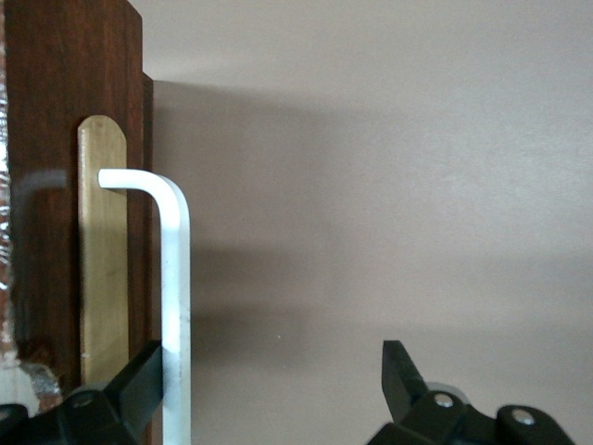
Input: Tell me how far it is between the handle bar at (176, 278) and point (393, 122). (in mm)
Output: 208 mm
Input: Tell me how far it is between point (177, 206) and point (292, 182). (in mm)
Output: 156 mm
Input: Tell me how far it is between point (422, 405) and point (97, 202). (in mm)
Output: 142 mm
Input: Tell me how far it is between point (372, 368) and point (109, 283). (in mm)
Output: 209 mm
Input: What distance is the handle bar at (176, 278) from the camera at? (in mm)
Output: 137 mm
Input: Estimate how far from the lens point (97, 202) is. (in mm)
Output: 148 mm
